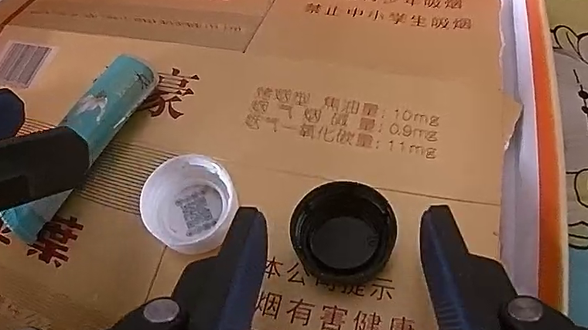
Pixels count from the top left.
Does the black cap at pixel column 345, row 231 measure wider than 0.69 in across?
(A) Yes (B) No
(A) Yes
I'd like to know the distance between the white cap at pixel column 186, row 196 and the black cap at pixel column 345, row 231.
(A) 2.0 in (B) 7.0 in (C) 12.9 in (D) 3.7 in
(A) 2.0 in
